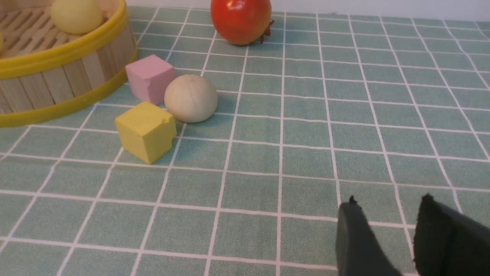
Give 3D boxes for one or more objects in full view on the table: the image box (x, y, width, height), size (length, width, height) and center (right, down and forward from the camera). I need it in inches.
yellow cube: [115, 102, 62, 62], [1.4, 1.4, 1.4], [-3.4, -0.1, 12.3] in

